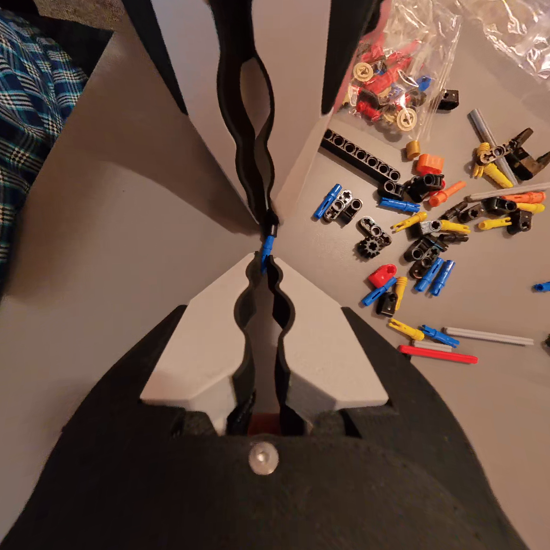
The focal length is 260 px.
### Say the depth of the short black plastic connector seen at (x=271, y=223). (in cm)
around 15.2 centimeters

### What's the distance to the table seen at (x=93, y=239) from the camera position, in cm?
around 14.7 centimeters

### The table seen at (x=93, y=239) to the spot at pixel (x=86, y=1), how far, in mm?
around 1386 millimeters

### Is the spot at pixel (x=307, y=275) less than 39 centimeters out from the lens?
yes

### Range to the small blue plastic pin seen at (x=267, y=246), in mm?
around 151 millimeters

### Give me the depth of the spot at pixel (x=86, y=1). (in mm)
around 938 millimeters

